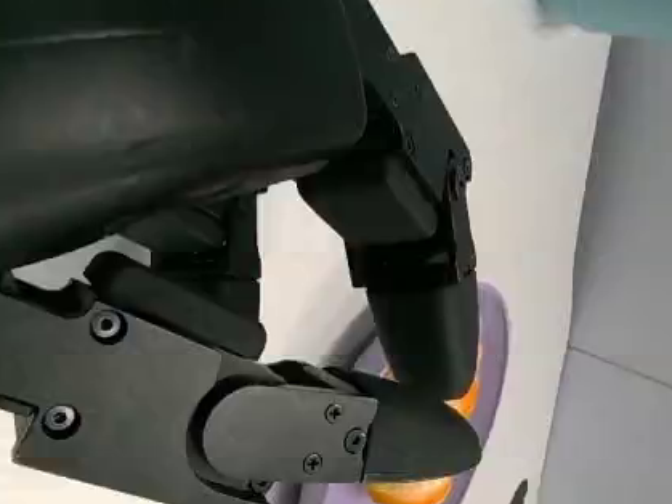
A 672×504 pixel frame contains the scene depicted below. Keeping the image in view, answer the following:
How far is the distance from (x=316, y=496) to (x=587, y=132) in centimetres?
35.9

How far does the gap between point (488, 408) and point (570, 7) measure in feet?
0.773

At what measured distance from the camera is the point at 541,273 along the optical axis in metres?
0.484

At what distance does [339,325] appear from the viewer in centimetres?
27.8

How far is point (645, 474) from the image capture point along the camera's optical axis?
587 millimetres

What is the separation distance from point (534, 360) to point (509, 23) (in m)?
0.306

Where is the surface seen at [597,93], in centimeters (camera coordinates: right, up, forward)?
(19.9, 12.0, 47.9)

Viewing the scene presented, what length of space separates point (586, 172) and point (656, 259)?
0.309 ft

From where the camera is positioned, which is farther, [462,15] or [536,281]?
[536,281]

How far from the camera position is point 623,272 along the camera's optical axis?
0.531 meters

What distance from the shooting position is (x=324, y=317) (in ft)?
0.876

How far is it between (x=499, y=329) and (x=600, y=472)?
0.357 metres

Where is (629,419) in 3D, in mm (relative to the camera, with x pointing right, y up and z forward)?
(282, -161, 578)

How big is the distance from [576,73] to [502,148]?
0.358ft

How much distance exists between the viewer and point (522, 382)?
523 mm

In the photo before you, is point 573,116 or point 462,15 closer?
point 462,15

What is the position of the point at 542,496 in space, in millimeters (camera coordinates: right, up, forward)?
(237, -281, 690)

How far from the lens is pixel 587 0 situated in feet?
1.043

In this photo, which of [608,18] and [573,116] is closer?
[608,18]

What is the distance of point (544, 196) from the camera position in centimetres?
44.3

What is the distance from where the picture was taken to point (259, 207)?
220mm
